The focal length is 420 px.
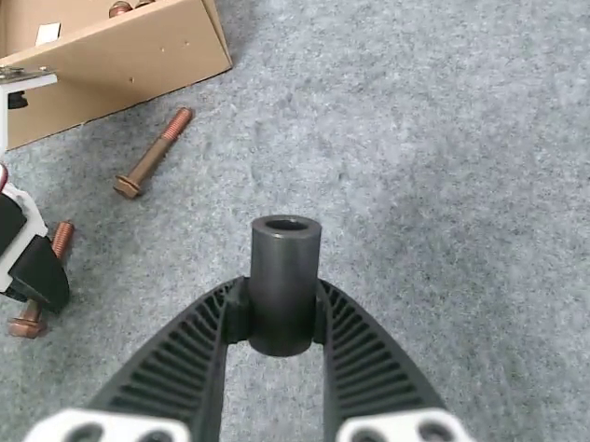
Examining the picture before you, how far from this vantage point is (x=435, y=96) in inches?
11.03

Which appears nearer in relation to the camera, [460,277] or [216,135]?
[460,277]

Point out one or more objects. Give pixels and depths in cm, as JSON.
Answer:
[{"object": "box", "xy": [119, 53], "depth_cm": 27.2}, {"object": "loose bolt", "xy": [154, 165], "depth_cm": 28.8}]

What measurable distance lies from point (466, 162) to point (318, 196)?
0.095 metres

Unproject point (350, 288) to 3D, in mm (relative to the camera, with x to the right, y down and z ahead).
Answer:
(33, 39, 244)

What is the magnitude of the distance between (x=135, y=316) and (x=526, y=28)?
322mm

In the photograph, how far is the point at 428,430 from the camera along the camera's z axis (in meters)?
0.075

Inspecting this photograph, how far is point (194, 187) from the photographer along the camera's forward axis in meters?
0.284

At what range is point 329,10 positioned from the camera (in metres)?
0.321

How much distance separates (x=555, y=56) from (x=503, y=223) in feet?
0.419

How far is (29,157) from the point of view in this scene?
0.315 metres

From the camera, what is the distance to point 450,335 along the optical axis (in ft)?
0.743

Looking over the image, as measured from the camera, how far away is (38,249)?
0.729 ft

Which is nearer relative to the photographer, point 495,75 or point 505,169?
point 505,169

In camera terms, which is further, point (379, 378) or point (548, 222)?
point (548, 222)

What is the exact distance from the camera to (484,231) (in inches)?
9.58

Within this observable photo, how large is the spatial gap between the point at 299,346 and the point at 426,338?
0.422 ft

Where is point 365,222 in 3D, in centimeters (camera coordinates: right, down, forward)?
(4.4, 0.1, 25.7)
